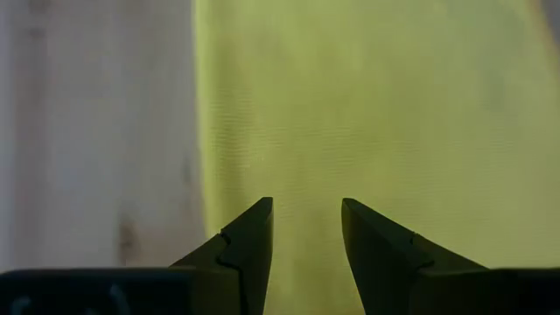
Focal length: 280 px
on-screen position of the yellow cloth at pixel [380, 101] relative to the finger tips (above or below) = above
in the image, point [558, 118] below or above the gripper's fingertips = above
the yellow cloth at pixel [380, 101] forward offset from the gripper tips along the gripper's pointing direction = 6 cm
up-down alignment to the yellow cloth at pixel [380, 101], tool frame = 3 cm up
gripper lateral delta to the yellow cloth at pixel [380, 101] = 4 cm right
